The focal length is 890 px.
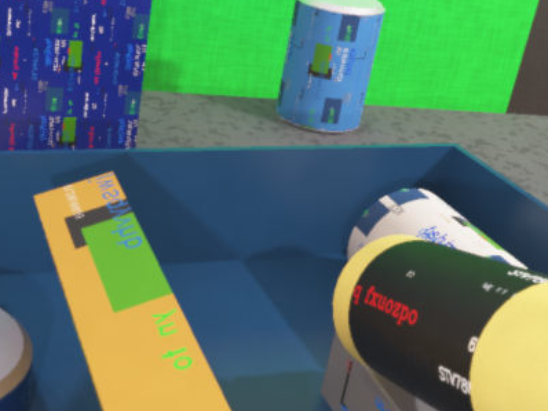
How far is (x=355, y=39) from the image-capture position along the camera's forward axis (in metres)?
0.732

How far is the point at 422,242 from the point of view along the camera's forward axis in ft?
1.221

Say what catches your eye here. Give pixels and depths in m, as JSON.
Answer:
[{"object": "can", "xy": [328, 59], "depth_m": 0.736}, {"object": "box", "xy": [163, 403], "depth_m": 0.290}]

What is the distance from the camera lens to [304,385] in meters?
0.439

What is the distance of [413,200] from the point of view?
0.500 meters

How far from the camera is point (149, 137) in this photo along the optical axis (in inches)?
27.52

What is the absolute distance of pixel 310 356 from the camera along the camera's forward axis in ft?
1.516
